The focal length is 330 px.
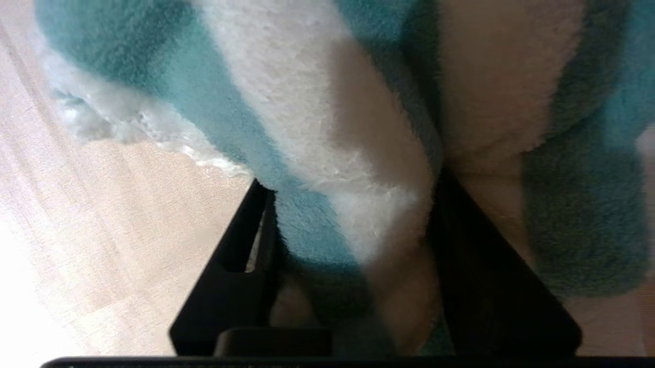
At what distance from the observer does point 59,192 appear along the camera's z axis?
0.128 m

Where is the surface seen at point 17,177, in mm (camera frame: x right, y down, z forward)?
(-120, -4, 127)

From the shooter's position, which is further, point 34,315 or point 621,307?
point 34,315

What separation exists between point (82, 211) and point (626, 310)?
0.678ft

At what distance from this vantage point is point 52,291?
5.39 inches

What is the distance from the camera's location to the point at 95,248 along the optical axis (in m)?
0.133

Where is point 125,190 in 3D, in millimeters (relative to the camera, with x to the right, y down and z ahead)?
(-78, 2, 128)

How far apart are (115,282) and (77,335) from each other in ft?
0.104

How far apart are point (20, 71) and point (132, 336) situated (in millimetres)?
111

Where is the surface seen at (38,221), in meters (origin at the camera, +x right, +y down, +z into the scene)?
(-0.115, 0.014, 0.131)

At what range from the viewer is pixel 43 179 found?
0.127 m

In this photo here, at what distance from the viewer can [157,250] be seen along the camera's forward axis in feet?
0.435

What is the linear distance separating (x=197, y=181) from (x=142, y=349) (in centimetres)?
8.0

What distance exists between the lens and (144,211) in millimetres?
129

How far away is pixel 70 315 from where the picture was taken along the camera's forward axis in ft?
0.456

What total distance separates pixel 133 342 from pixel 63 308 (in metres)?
0.032

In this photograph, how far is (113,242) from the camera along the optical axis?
132 millimetres

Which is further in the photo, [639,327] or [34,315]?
[34,315]

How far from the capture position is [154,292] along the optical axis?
0.136 metres
